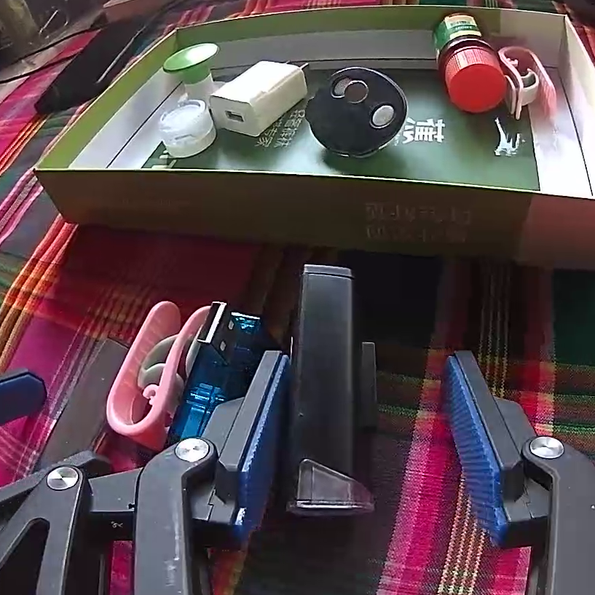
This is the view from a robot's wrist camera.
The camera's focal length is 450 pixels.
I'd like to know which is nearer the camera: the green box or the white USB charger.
The green box

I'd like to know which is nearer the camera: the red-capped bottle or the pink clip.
The pink clip

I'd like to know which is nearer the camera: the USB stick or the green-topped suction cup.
The USB stick

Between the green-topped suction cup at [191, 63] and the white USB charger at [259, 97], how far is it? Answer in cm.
Approximately 5.4 centimeters

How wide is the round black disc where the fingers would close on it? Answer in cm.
Approximately 4.2 centimeters

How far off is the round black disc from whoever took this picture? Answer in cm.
Approximately 18.5 centimeters

